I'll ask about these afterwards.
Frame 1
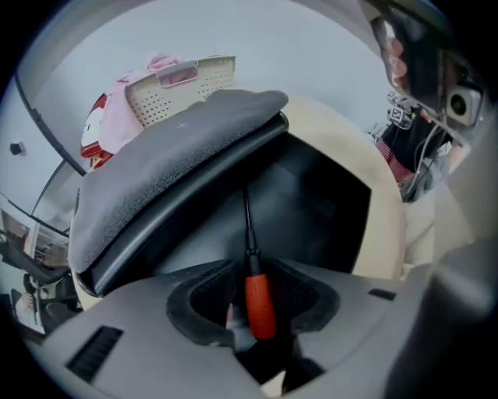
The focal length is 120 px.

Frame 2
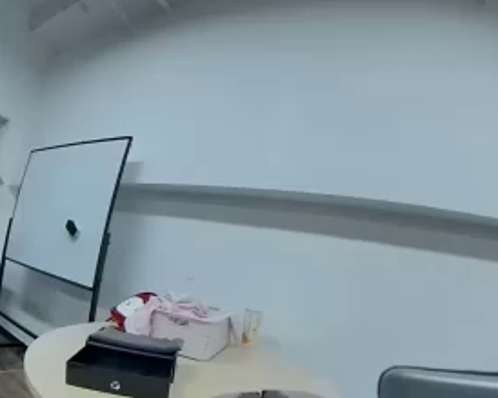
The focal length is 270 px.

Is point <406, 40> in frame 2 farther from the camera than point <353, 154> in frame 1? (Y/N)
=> Y
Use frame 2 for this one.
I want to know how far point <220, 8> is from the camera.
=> 1.891 m
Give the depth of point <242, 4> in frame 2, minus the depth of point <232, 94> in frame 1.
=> 1.703 m
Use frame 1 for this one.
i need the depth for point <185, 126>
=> 0.086 m
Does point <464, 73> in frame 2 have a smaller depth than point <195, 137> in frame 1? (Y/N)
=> N
